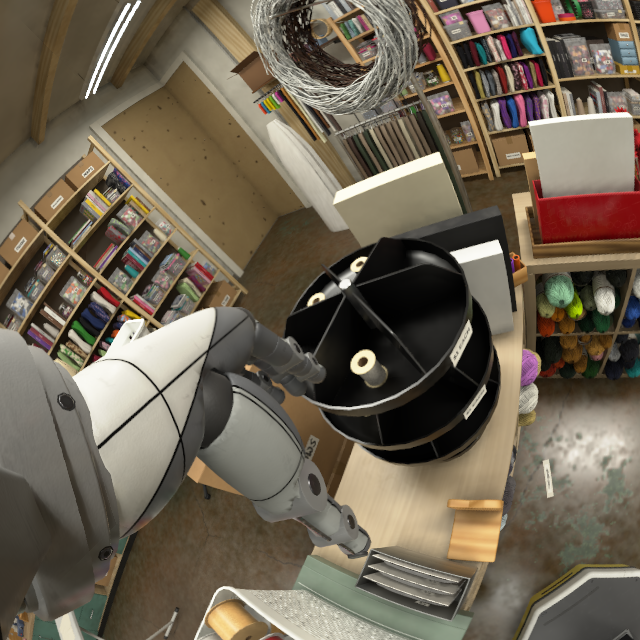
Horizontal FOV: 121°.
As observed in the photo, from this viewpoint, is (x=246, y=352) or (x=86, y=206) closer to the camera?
(x=246, y=352)

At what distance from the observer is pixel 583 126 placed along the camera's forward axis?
39.8 centimetres

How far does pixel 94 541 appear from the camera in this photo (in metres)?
0.032

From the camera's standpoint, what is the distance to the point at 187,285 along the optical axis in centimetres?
278.5

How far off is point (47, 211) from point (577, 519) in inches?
152.99

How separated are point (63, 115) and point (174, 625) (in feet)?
15.703

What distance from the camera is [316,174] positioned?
2539 mm

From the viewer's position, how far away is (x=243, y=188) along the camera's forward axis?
3796 mm

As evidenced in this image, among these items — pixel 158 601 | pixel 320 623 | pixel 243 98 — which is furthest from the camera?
pixel 243 98

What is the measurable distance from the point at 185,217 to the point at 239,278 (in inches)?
41.31

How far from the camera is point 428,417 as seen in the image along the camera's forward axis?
0.409 m

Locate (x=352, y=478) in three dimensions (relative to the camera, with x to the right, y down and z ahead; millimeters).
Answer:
(80, 392, 674)

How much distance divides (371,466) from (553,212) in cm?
80.8

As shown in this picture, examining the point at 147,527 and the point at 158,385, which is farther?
the point at 147,527

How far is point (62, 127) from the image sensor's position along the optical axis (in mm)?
1876

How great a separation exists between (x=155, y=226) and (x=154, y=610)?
3704 mm

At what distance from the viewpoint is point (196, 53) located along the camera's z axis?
2.273 meters

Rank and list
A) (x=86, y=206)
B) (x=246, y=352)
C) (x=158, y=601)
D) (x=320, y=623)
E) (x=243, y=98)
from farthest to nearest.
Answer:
(x=243, y=98), (x=86, y=206), (x=158, y=601), (x=320, y=623), (x=246, y=352)

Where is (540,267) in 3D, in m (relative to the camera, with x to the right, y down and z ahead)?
(0.643, -0.153, 0.708)

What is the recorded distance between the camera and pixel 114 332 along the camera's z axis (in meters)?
2.275

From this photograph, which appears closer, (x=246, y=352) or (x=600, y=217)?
(x=246, y=352)

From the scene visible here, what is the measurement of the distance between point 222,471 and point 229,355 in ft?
0.127

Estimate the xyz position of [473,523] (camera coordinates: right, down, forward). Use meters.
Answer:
(0.303, 0.402, 0.447)
